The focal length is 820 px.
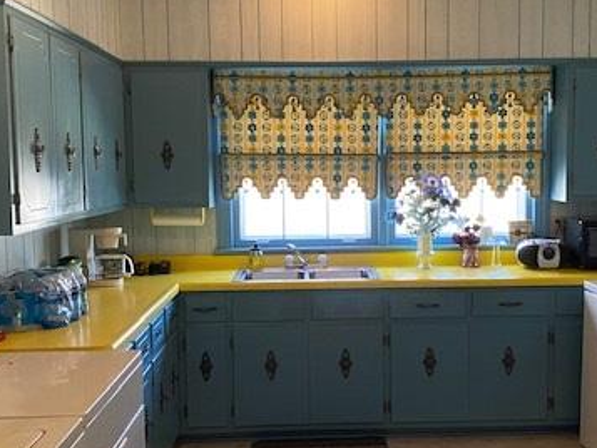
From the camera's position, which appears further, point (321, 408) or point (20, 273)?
point (321, 408)

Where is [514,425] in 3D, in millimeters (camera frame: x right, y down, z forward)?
(1153, 1078, 4295)

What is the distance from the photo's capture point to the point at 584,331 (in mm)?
4146

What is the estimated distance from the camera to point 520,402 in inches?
168

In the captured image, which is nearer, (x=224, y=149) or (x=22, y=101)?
(x=22, y=101)

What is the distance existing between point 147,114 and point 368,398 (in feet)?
6.29

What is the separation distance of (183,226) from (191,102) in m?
0.73

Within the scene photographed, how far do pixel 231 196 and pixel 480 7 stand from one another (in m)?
1.72

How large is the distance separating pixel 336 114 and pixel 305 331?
1.27 meters

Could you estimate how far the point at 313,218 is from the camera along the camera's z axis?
4892 mm

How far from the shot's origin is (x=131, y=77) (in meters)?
4.42

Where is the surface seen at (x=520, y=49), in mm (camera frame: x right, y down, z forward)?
(1202, -943, 4407)

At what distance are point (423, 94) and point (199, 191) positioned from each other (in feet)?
4.49

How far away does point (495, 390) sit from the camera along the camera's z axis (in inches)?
168

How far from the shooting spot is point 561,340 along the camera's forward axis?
4215mm

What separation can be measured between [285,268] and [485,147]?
4.42 feet

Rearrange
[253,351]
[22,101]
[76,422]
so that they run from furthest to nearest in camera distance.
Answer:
[253,351] > [22,101] > [76,422]

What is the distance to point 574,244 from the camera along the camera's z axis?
4.61 meters

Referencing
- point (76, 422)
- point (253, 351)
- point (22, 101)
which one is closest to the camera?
point (76, 422)

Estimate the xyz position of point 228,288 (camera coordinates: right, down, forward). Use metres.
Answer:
(-0.36, 0.33, 4.20)

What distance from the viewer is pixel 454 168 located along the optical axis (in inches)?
185

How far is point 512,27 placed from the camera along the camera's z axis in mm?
4405

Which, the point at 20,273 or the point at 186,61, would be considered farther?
the point at 186,61
